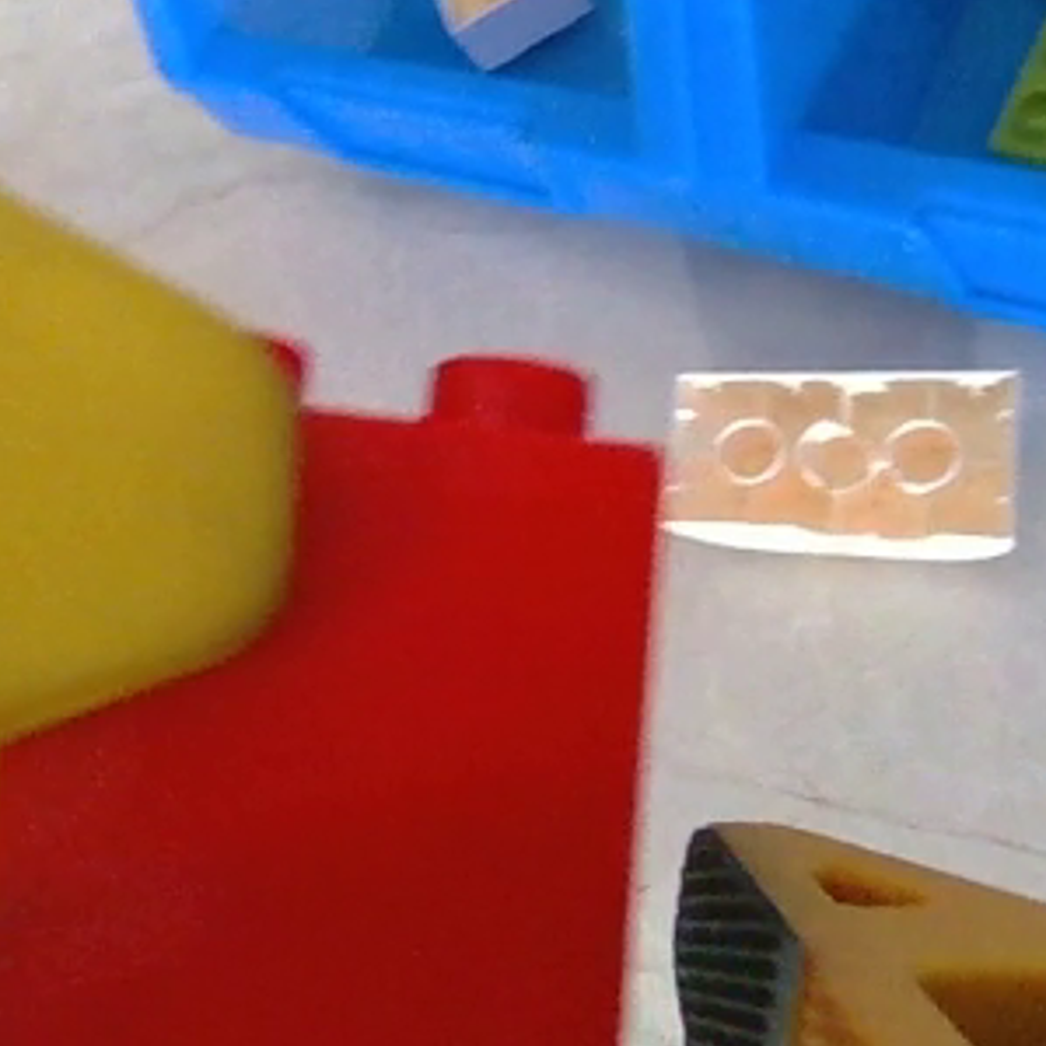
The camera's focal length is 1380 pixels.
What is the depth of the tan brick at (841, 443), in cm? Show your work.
Real size: about 3.4 cm
Opposite edges: (841, 376), (841, 554)
Apparent size = 554 - 376 = 178 px
Depth = focal length * real size / apparent size = 1380 * 3.4 / 178 = 26.4 cm
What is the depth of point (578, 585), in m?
0.07
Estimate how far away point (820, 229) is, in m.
0.25
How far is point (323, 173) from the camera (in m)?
0.38
